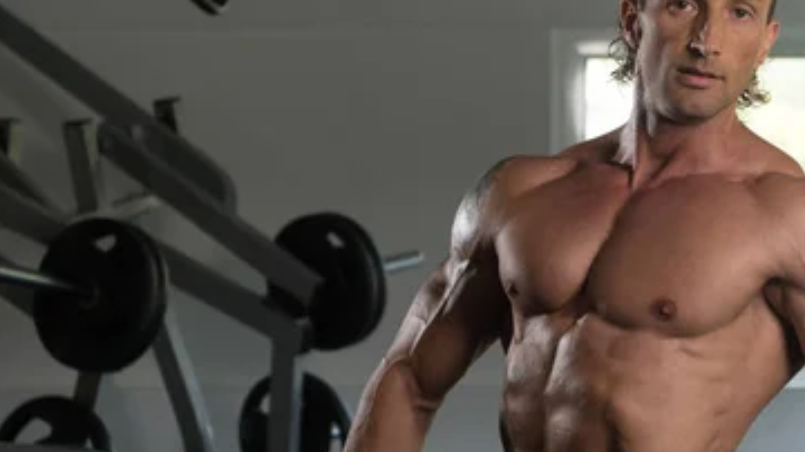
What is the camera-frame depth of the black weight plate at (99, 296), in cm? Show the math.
Opposite edges: (99, 217), (99, 373)
Actual size across the view ≈ 34.0 cm
Size in pixels = 373 - 217 = 156 px
Focal length ≈ 1710 px
Depth = focal length * actual size / size in pixels = 1710 * 34.0 / 156 = 372.7 cm
